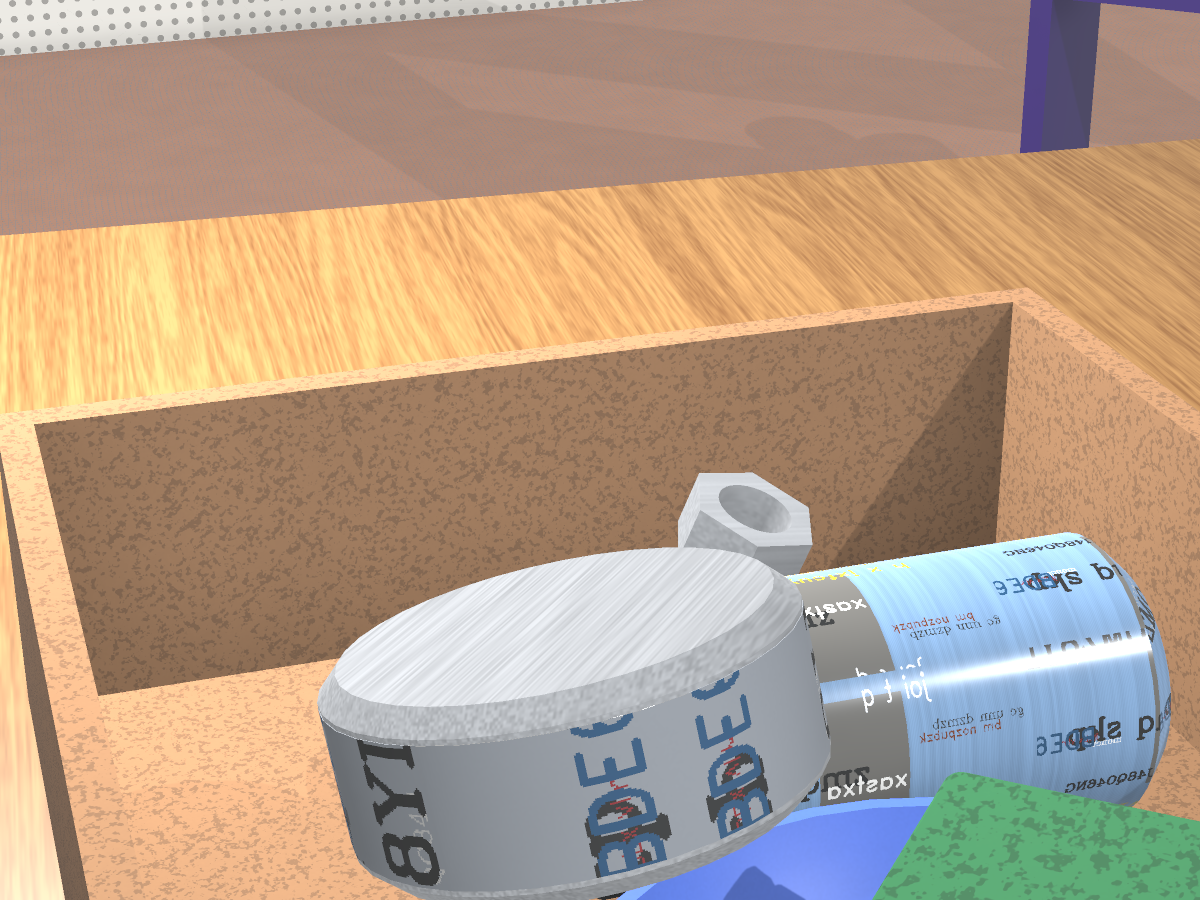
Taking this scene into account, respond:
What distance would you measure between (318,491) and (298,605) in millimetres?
30

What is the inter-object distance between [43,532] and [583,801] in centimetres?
16.2

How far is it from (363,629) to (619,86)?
2955mm

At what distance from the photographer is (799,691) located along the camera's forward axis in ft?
1.262

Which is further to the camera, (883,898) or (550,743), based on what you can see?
(883,898)

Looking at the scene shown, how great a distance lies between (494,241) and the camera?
0.865 metres

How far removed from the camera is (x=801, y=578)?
0.480 metres

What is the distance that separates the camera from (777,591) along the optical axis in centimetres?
39.2

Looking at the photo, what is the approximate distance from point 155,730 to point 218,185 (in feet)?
8.429

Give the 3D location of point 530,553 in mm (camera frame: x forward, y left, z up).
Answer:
(577, 17, -26)

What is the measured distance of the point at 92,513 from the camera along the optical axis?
53.7cm

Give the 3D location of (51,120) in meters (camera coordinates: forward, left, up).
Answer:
(3.322, 0.782, 0.470)

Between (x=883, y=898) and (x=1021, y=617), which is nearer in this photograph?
(x=883, y=898)

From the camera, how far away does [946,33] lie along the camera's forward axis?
373.8 centimetres

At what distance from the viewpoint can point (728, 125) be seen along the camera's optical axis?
10.762 ft

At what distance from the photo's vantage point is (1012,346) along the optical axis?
594 mm

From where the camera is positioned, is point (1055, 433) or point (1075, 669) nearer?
point (1075, 669)

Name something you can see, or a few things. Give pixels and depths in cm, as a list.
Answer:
- nut (746, 520): 51.4 cm
